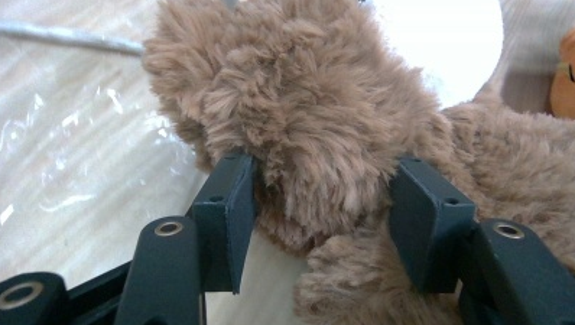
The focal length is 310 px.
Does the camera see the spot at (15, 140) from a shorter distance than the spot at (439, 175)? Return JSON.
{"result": false}
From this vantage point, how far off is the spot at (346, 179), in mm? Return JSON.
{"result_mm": 96}
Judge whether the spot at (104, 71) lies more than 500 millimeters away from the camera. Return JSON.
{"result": false}
